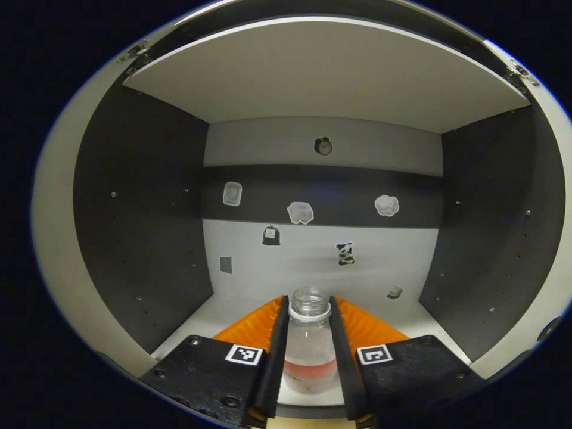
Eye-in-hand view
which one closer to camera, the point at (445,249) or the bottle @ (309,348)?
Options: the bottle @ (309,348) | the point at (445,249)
the bottle @ (309,348)
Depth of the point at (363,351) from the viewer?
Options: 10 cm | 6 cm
6 cm
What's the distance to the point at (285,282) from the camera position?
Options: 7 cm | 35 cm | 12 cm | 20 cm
35 cm
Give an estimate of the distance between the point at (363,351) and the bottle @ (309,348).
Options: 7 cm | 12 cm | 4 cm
7 cm
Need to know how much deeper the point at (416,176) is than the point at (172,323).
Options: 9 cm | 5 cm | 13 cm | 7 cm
7 cm
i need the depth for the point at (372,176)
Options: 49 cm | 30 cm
30 cm
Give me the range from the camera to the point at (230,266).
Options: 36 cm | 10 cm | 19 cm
36 cm
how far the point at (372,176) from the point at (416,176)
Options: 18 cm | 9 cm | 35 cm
9 cm
